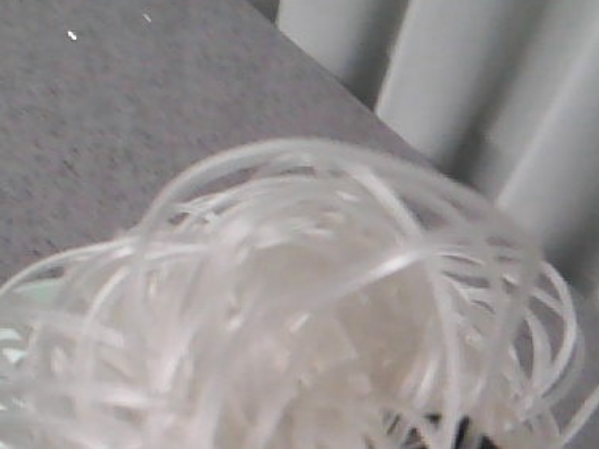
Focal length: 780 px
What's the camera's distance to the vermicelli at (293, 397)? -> 9.8 cm
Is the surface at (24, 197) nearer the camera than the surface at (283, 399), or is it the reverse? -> the surface at (283, 399)
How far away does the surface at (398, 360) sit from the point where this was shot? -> 11.3 cm
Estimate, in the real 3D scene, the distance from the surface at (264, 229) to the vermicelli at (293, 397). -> 3.4 cm
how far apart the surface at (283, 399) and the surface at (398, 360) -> 2.4 cm
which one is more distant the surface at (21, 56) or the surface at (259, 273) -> the surface at (21, 56)
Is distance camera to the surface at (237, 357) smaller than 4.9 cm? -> no
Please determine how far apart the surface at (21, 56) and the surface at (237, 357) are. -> 58.1 cm
